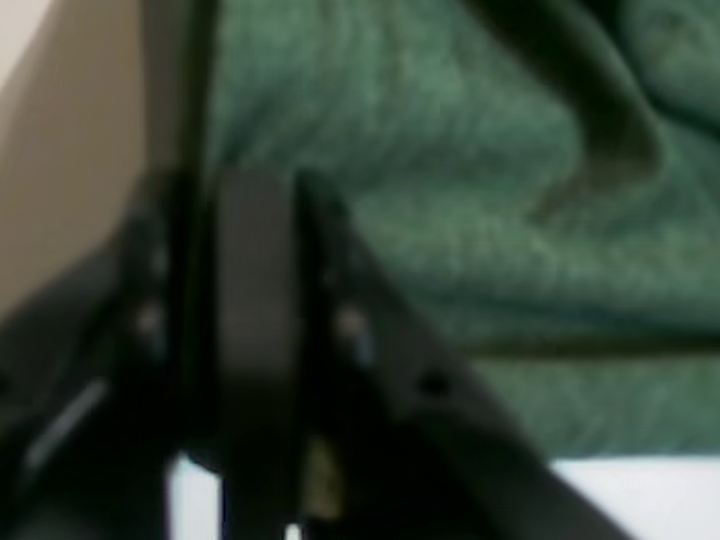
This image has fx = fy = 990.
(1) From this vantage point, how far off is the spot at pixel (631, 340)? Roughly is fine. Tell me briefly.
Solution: The camera is 19 centimetres from the spot at pixel (631, 340).
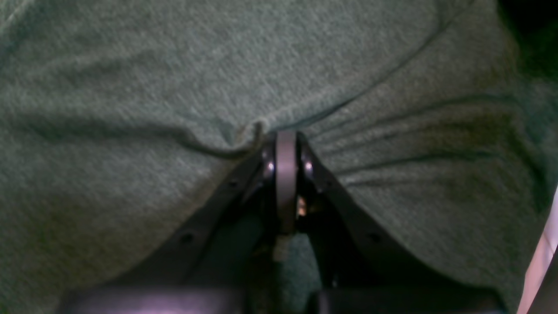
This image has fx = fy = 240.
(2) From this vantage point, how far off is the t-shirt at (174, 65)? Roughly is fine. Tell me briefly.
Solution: The camera is 12 centimetres from the t-shirt at (174, 65).
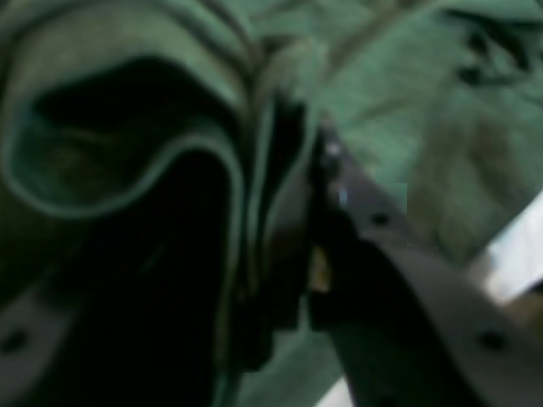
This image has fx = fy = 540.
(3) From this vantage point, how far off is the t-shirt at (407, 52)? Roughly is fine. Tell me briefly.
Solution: The camera is 22 centimetres from the t-shirt at (407, 52).
